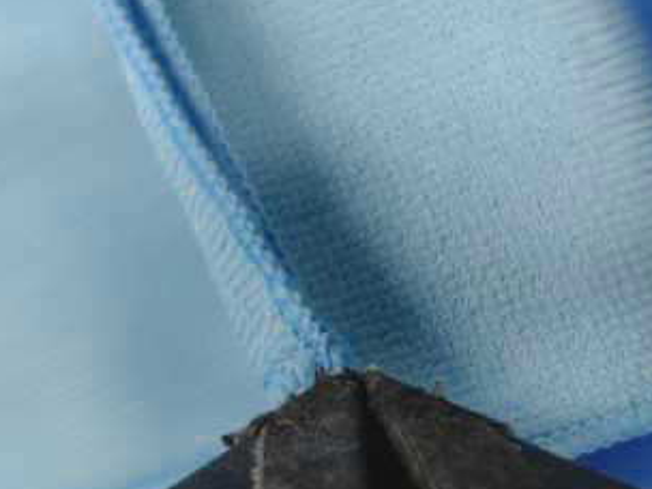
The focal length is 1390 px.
measured depth of point (382,123) (millimeters)	221
measured depth of point (464,399) (millimeters)	212
measured depth of point (374,3) (millimeters)	225
measured depth of point (644,357) (millimeters)	213
measured depth of point (299,460) (millimeters)	115
